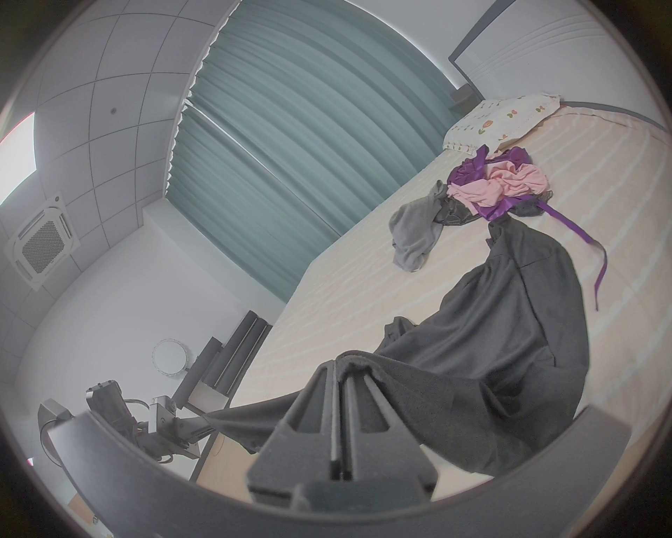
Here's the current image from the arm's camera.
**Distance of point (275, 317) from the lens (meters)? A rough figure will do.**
2.72

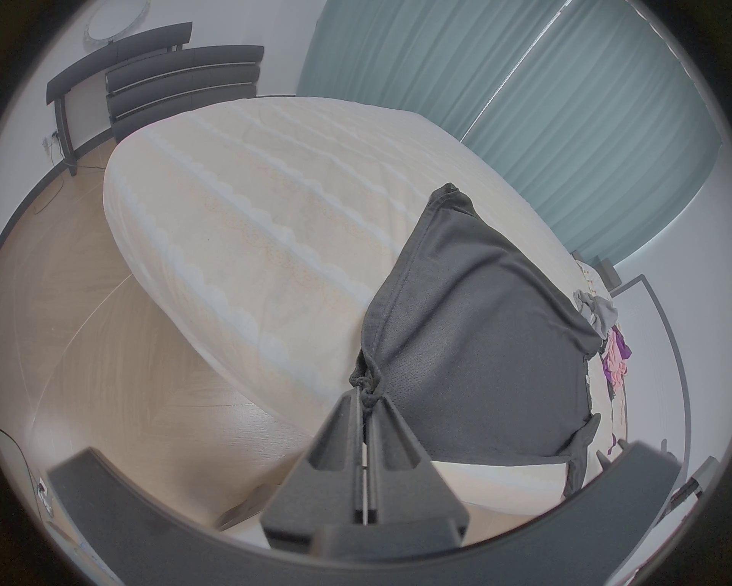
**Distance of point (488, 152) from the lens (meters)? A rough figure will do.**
1.11

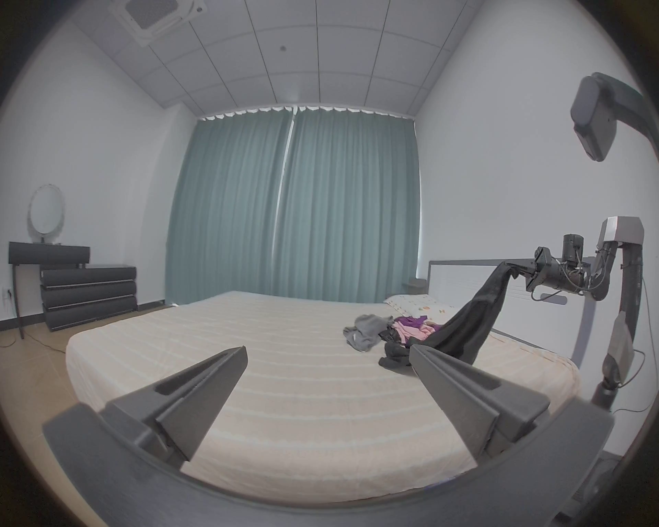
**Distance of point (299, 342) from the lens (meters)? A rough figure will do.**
0.73

